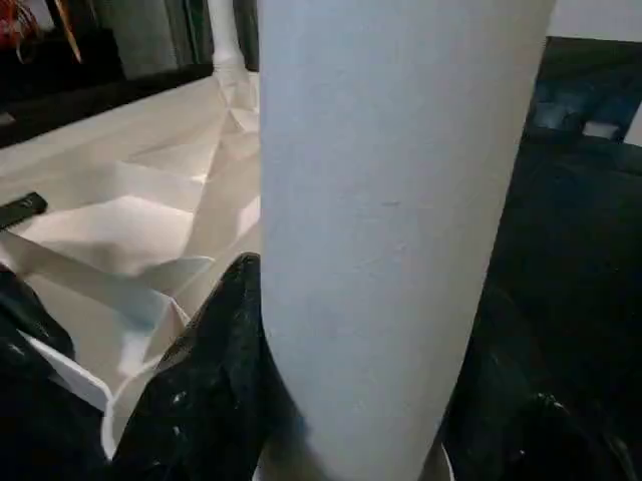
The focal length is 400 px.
Please compare the spot at (393, 255) and the spot at (526, 249) and say which is nearer to the camera. Answer in a sentence.
The spot at (393, 255) is closest.
How long would a straight line from the spot at (280, 301) to the leg at (391, 201) be in cm? Tell me briefly.
approx 2.4 centimeters
depth of the leg at (391, 201)
Give it in cm. Answer in a sentence.
I'd say 5.0 centimeters.
What's the depth to the spot at (516, 227) in cm? Answer in a sentence.
I'd say 32.0 centimeters.
Report the depth difference of the spot at (230, 75) with respect to the spot at (597, 353). Give it in cm. Tell me briefly.
Approximately 35.6 centimeters.
Distance of the spot at (516, 227) relative to the spot at (460, 394) in cm? Tell me briefly.
~28.8 centimeters
